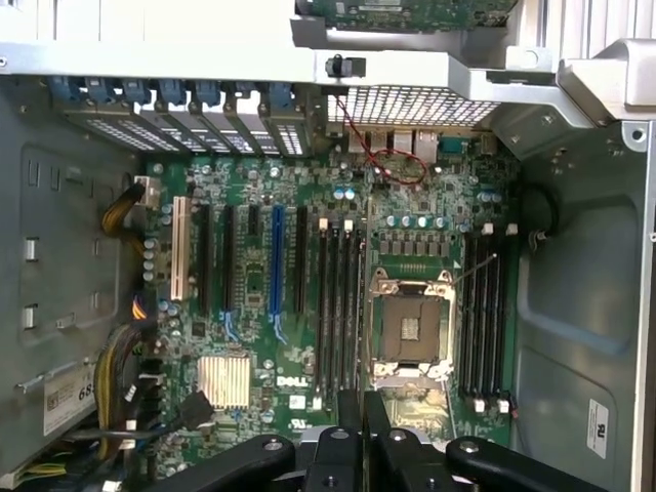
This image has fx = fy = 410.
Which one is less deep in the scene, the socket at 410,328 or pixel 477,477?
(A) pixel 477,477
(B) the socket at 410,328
A
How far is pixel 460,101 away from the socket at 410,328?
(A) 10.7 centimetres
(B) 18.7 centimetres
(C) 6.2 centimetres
B
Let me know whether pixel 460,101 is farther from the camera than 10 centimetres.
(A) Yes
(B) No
A
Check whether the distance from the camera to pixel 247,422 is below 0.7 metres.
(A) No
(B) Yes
B
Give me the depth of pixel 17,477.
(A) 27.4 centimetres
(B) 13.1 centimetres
A
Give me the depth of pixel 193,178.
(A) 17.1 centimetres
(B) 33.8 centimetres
B
